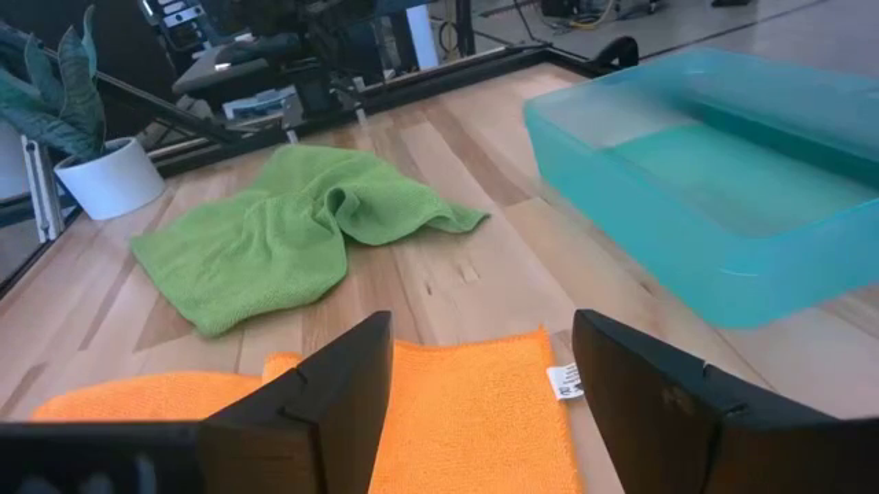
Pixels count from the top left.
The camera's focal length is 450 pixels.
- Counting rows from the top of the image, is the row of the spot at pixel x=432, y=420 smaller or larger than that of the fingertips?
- larger
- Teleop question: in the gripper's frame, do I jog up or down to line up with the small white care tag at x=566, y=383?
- down
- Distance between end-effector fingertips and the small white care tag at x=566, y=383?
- approx 14.3 centimetres
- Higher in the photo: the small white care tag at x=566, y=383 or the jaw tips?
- the jaw tips
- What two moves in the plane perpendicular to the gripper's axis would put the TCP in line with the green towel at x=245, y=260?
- left: 19.2 centimetres / down: 9.8 centimetres
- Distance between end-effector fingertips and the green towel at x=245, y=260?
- approx 35.6 centimetres
